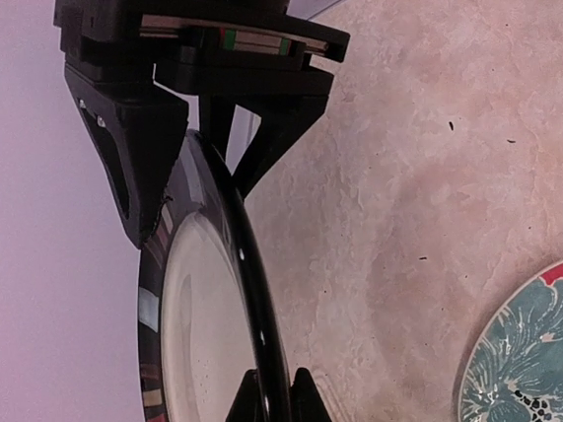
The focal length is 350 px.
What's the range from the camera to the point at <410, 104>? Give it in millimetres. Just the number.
348
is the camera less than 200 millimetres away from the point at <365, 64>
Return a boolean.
False
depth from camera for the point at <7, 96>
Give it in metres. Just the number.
0.395
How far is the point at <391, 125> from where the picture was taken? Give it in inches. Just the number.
14.4
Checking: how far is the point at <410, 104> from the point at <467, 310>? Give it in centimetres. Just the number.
21.8
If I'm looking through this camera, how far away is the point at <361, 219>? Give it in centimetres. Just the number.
38.2
